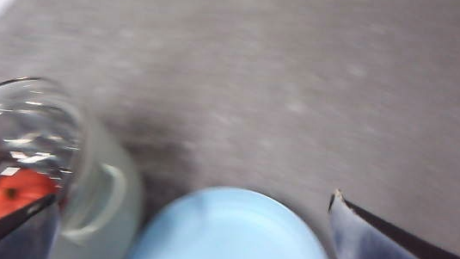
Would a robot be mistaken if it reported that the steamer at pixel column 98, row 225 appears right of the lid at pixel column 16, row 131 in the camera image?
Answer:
No.
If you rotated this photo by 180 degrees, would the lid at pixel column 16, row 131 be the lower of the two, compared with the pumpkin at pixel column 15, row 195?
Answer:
Yes.
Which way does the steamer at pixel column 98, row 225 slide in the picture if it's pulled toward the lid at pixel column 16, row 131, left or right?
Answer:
Left.
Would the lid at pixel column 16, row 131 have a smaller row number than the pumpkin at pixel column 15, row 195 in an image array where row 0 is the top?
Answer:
Yes.
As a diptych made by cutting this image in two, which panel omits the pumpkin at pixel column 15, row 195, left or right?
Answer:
Right.
